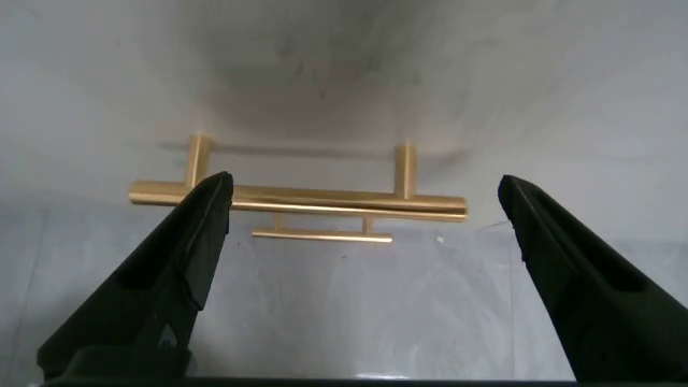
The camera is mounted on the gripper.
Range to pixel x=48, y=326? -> 22.3 inches
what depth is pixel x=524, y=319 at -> 21.7 inches
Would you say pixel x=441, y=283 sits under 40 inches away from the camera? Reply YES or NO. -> YES
